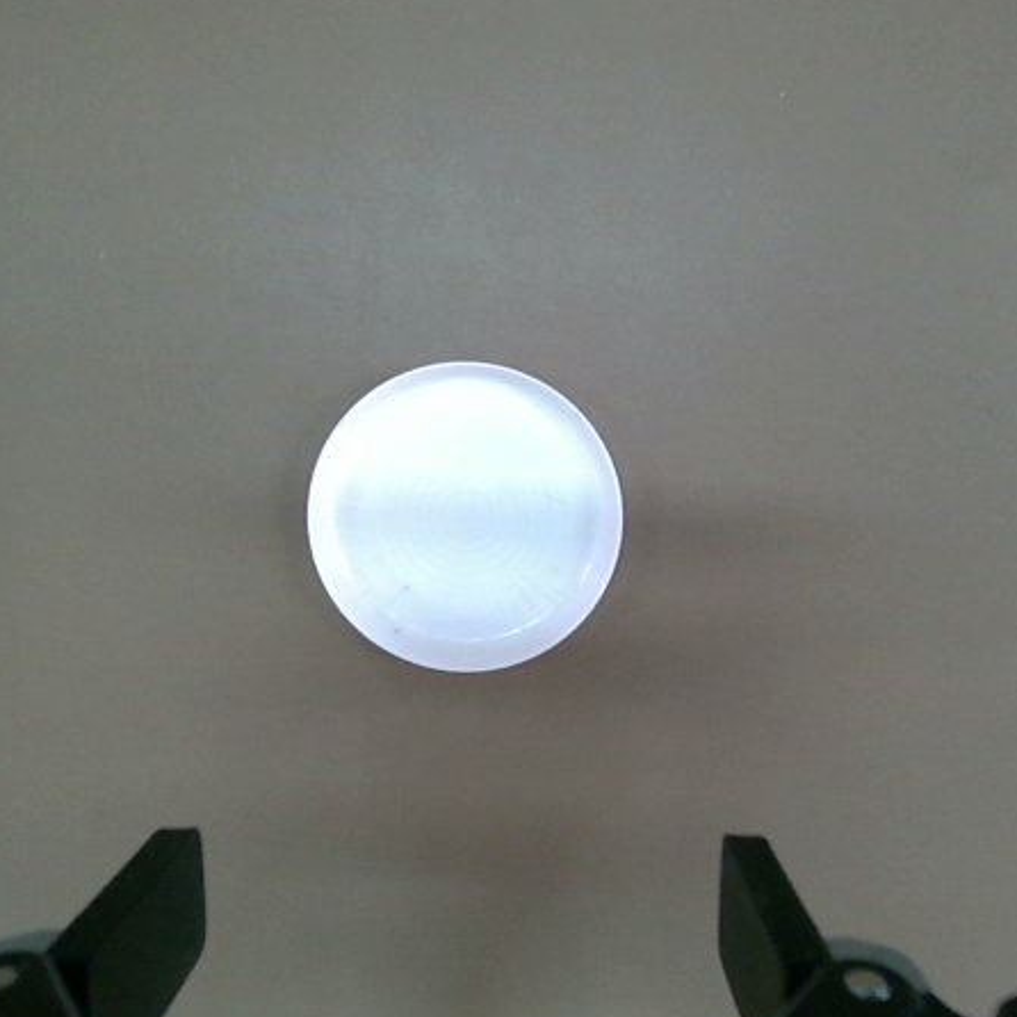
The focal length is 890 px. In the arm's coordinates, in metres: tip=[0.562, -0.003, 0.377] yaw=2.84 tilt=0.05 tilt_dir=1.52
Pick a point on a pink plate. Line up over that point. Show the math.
Pink plate: at (464, 514)
Spot straight below the gripper: (496, 534)
Gap right in the picture ≈ -0.019 m
Gap up in the picture ≈ 0.013 m
Picture right, in the arm's axes = (cos(yaw), sin(yaw)) = (cos(2.84), sin(2.84)) = (-0.955, 0.297)
Picture up, in the arm's axes = (-sin(yaw), cos(yaw)) = (-0.297, -0.955)
Move = gap right · picture right + gap up · picture up = -0.019 · (-0.955, 0.297) + 0.013 · (-0.297, -0.955) = (0.014, -0.018) m
Goal = tip + move = (0.562, -0.003) + (0.014, -0.018) = (0.576, -0.021) m
Length of the move = √(0.014² + (-0.018)²) = 0.023 m
Already lined up (within 0.02 m)? 0.023 ≥ 0.02, so no
